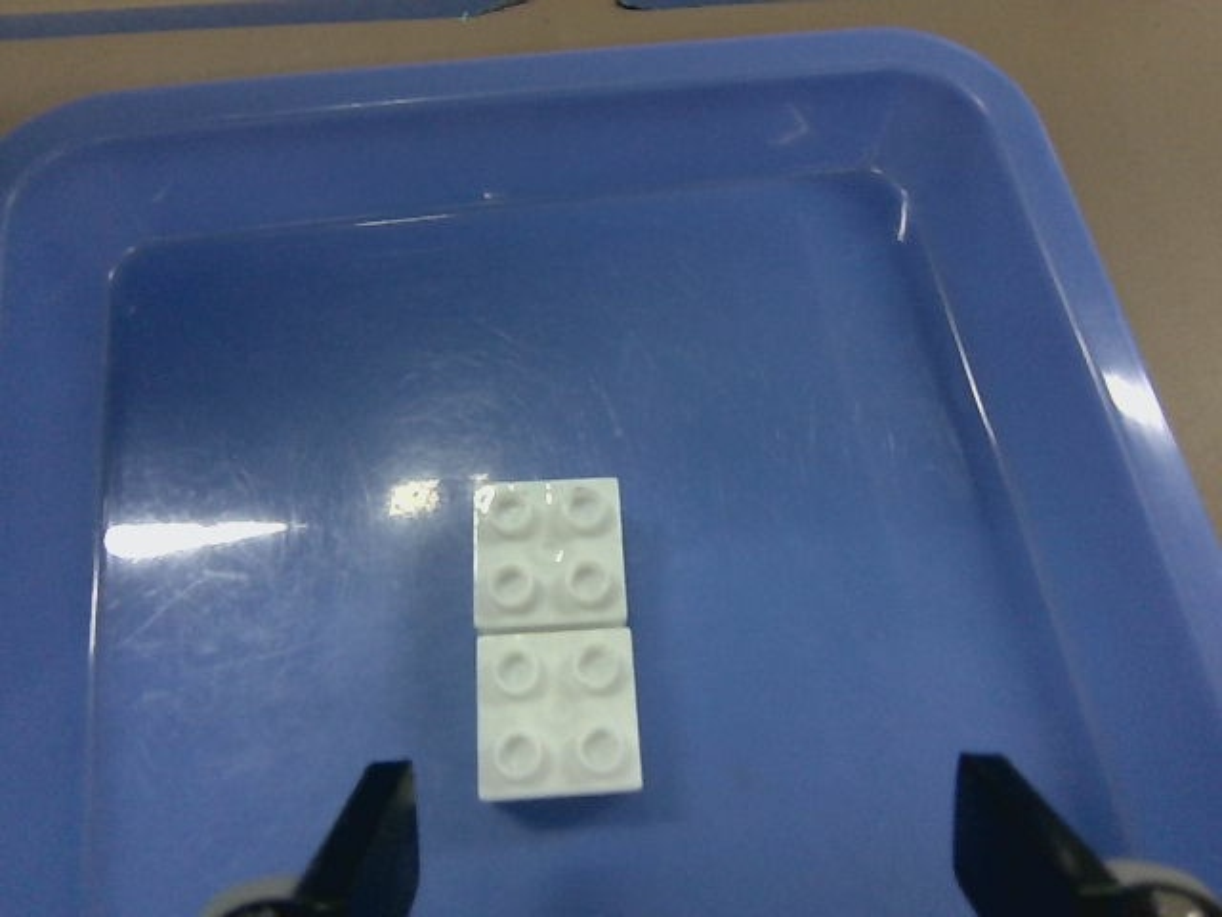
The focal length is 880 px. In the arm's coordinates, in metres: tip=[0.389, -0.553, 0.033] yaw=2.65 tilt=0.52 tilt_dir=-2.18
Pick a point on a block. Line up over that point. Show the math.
Block: pixel (558, 692)
Going straight down, the gripper lands at: (662, 795)
Error right in the picture: about -0.022 m
Error up in the picture: about 0.019 m
Picture right, in the arm's axes = (cos(yaw), sin(yaw)) = (cos(2.65), sin(2.65)) = (-0.882, 0.472)
Picture up, in the arm's axes = (-sin(yaw), cos(yaw)) = (-0.472, -0.882)
Move = error right * picture right + error up * picture up = -0.022 * (-0.882, 0.472) + 0.019 * (-0.472, -0.882) = (0.010, -0.027) m
New position = tip + move = (0.389, -0.553) + (0.010, -0.027) = (0.399, -0.580) m
Distance to move = sqrt(0.010^2 + (-0.027)^2) = 0.029 m
Already lined up (within 0.02 m)? 0.029 >= 0.02, so no
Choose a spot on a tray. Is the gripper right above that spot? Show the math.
Tray: pixel (770, 281)
Going straight down, the gripper lands at: (662, 795)
Error right in the picture: about 0.034 m
Error up in the picture: about 0.129 m
Picture right, in the arm's axes = (cos(yaw), sin(yaw)) = (cos(2.65), sin(2.65)) = (-0.882, 0.472)
Picture up, in the arm's axes = (-sin(yaw), cos(yaw)) = (-0.472, -0.882)
Move = error right * picture right + error up * picture up = 0.034 * (-0.882, 0.472) + 0.129 * (-0.472, -0.882) = (-0.091, -0.098) m
New position = tip + move = (0.389, -0.553) + (-0.091, -0.098) = (0.298, -0.651) m
Distance to move = sqrt((-0.091)^2 + (-0.098)^2) = 0.134 m
Lined up (within 0.02 m)? 0.134 >= 0.02, so no
